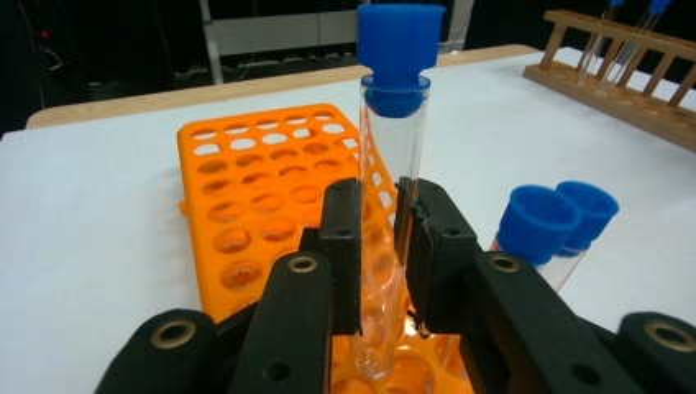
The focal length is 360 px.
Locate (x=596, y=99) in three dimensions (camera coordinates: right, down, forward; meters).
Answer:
(0.301, -0.119, 0.428)

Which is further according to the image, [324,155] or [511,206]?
[324,155]

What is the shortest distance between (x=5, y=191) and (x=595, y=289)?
42.1 cm

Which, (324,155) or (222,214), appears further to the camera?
(324,155)

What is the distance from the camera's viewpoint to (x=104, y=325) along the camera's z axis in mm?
188

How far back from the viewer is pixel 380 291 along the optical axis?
9.2 centimetres

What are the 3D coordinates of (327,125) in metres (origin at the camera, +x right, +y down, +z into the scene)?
(-0.017, -0.059, 0.291)

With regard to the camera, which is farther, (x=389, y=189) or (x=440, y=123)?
(x=440, y=123)

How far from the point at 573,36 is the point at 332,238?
4.276 feet

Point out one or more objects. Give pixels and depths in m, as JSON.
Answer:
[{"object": "blue cap", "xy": [396, 92], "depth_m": 0.070}, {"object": "orange rack", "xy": [247, 189], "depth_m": 0.206}]

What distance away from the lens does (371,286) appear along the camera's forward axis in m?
0.092

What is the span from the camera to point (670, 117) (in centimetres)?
38.9

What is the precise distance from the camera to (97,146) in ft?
1.050

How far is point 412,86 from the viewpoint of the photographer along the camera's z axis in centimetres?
7.1

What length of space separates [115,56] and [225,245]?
5.989 feet

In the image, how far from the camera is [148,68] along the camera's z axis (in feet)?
5.024

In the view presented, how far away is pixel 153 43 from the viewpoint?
1.439 metres

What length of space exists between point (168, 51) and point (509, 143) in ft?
4.988
